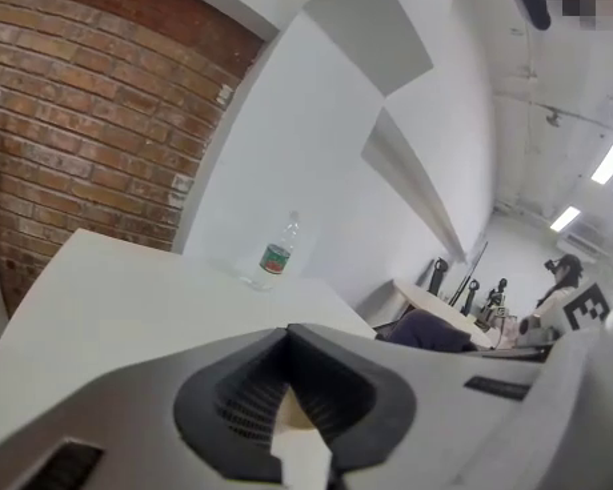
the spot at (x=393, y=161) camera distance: 1083 millimeters
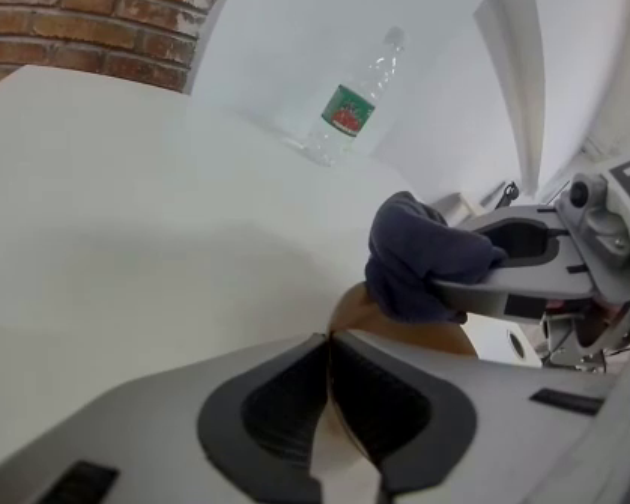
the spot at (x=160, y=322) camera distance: 112 millimeters
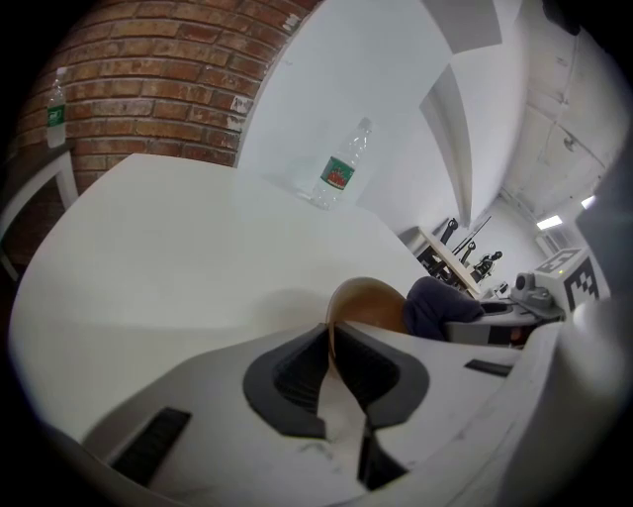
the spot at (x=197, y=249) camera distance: 135 millimeters
